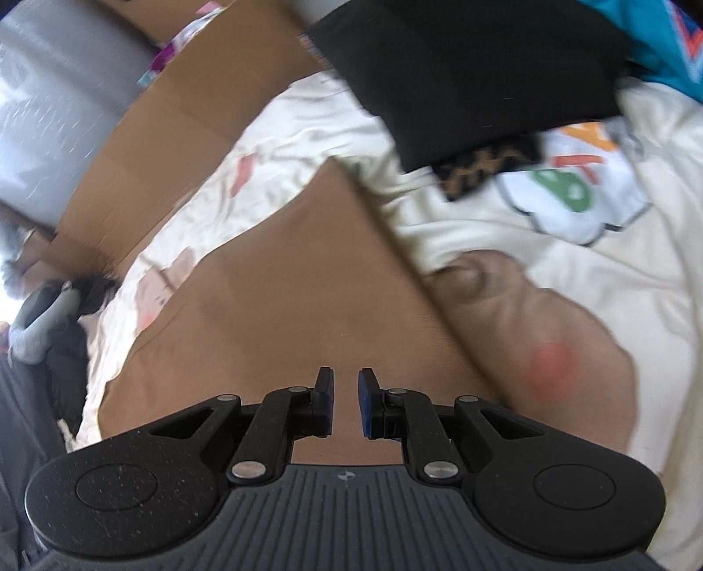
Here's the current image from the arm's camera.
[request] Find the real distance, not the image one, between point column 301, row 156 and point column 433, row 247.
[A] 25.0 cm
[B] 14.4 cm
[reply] [A] 25.0 cm
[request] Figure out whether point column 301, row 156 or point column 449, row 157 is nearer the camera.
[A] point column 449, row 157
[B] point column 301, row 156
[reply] [A] point column 449, row 157
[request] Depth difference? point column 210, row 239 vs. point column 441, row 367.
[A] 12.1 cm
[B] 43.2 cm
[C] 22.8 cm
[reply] [C] 22.8 cm
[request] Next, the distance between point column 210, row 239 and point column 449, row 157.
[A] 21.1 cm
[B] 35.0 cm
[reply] [B] 35.0 cm
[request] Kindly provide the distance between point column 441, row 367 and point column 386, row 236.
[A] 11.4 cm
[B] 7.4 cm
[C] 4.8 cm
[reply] [A] 11.4 cm
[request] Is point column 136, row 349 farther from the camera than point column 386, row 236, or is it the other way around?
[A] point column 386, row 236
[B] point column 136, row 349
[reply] [B] point column 136, row 349
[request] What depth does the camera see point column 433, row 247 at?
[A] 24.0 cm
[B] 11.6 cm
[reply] [A] 24.0 cm
